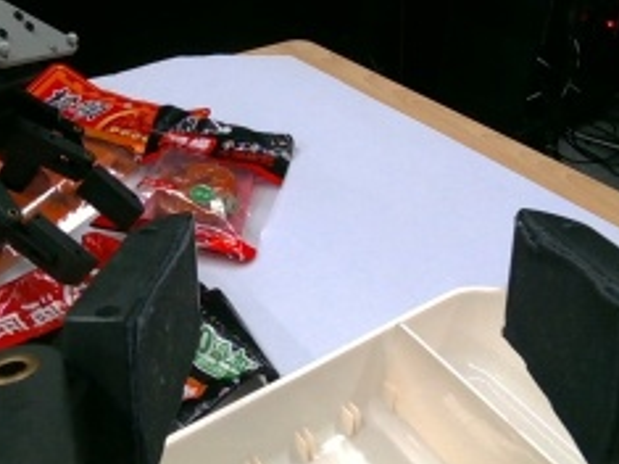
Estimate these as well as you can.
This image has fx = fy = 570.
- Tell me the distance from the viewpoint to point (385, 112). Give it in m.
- 0.543m.
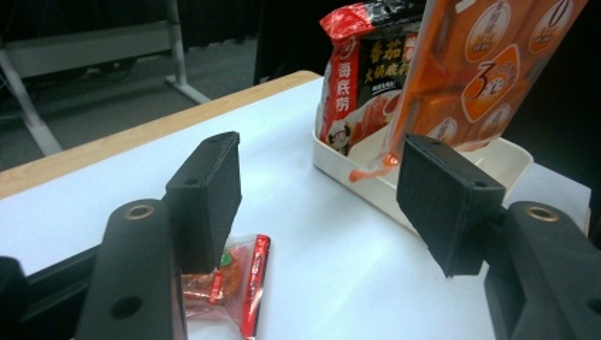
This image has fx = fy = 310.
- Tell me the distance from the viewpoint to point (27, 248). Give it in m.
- 0.287m.
